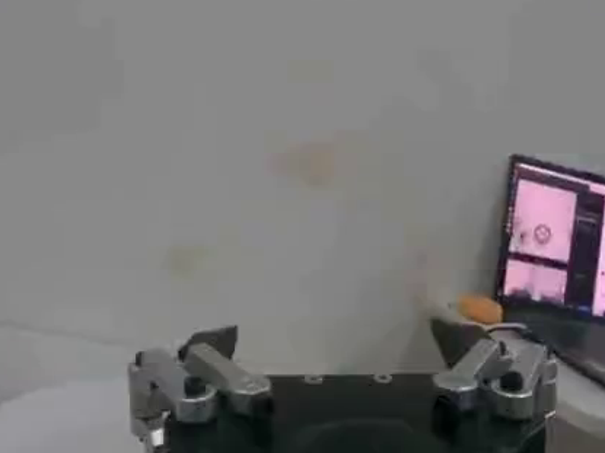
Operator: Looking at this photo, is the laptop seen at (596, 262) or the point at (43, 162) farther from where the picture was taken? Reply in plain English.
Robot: Given the laptop seen at (596, 262) and the point at (43, 162), the farther one from the lens is the laptop seen at (596, 262).
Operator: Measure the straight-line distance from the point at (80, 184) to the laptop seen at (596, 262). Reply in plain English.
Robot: The point at (80, 184) and the laptop seen at (596, 262) are 812 millimeters apart.
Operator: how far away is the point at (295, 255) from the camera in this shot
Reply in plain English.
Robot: Looking through the camera, the point at (295, 255) is about 725 millimeters away.
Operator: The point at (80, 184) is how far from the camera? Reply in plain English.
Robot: From the lens, the point at (80, 184) is about 667 millimeters away.
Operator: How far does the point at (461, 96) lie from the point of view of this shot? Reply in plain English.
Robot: The point at (461, 96) sits 737 millimeters from the camera.
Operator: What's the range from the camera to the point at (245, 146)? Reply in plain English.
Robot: In this image, the depth of the point at (245, 146) is roughly 694 millimeters.
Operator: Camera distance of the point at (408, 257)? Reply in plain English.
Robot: The photo places the point at (408, 257) at a depth of 754 millimeters.
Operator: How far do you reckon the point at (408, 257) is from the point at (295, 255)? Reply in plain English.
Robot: The distance from the point at (408, 257) to the point at (295, 255) is 183 millimeters.
